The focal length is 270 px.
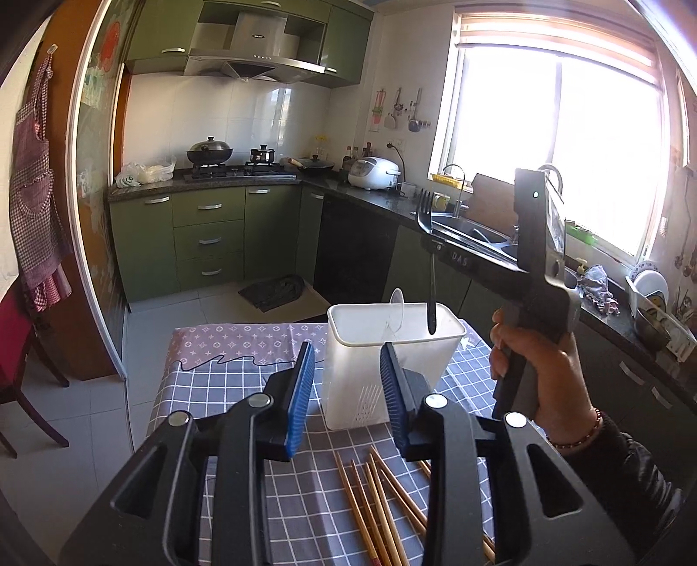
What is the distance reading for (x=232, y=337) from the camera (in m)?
0.425

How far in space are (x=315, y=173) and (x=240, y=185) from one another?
0.614 metres

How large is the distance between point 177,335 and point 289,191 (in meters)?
1.455

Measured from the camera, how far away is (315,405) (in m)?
0.335

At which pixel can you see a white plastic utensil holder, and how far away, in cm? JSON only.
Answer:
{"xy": [352, 377], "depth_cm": 25.0}

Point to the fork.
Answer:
(426, 224)

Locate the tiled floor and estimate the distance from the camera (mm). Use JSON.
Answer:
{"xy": [148, 340], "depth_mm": 1212}

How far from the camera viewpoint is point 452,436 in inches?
2.39

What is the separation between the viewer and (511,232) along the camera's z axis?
3.719ft

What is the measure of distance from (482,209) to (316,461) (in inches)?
55.18

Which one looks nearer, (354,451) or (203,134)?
(354,451)

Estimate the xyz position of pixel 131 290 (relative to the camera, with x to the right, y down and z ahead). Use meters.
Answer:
(-1.360, 0.031, 1.296)

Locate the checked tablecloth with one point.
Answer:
(244,392)

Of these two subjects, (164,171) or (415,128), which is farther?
(415,128)

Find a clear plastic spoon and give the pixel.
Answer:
[397, 305]

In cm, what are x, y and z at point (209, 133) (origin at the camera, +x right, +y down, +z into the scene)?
(-101.2, -112.7, 156.9)

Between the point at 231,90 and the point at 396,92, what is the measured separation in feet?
4.038

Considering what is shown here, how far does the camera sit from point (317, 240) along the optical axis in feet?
5.565

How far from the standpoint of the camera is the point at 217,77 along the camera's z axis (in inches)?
53.53

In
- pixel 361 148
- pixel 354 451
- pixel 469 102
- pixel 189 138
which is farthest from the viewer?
pixel 361 148

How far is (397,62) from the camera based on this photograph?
56.71 inches

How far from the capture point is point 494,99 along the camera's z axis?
1.138m
